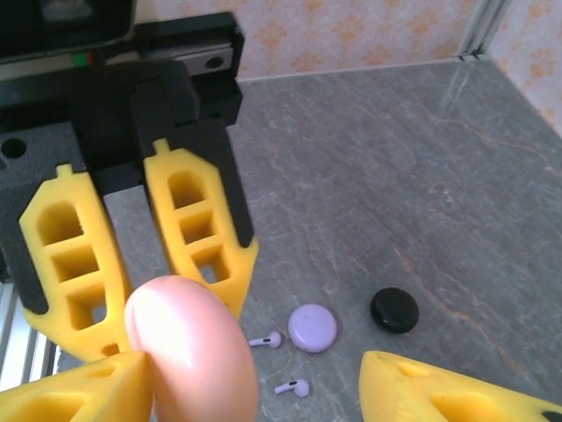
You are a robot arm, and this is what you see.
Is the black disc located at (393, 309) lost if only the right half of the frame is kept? No.
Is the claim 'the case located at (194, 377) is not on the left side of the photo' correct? No.
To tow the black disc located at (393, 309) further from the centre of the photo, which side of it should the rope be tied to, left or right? Right.
